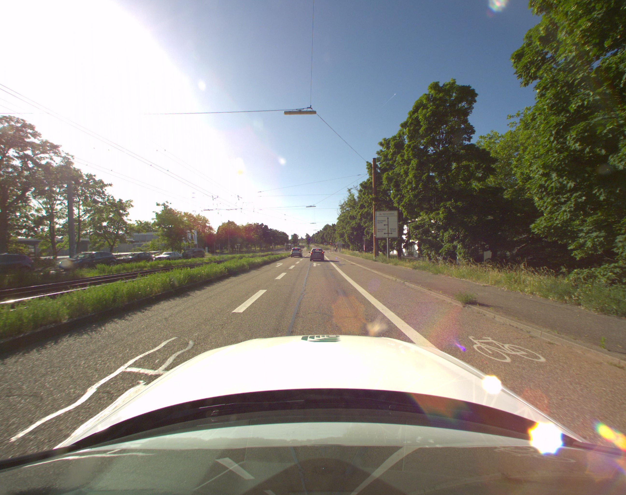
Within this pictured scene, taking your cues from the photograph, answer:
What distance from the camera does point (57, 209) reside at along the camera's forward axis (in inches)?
1199

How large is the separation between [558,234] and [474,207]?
632 centimetres

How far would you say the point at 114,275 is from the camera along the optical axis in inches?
542

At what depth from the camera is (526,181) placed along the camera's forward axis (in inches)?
329

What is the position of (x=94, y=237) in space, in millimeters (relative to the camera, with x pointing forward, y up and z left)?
(34844, 1186, 33157)

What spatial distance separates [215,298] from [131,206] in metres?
42.1

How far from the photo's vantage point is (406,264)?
1555 centimetres

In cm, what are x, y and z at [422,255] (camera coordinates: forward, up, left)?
(1606, -60, -719)

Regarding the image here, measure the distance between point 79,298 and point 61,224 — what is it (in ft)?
109

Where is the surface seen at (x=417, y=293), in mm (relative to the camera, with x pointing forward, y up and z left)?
(7653, -1517, -3275)

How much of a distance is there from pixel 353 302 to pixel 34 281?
47.2ft

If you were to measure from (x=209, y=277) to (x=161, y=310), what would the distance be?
17.2 ft

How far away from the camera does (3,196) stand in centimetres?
2029

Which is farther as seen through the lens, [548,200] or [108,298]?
[548,200]

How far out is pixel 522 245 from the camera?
2022 cm

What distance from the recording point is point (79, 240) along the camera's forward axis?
91.6ft

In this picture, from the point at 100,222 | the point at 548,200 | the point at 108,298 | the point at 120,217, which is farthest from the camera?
the point at 120,217

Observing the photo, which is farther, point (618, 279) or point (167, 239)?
point (167, 239)

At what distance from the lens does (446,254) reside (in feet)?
51.7

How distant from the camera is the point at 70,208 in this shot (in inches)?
1011

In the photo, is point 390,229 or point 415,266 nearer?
point 415,266

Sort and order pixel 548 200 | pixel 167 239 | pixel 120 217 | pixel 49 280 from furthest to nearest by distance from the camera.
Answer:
1. pixel 167 239
2. pixel 120 217
3. pixel 49 280
4. pixel 548 200

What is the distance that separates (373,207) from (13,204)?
33004 millimetres
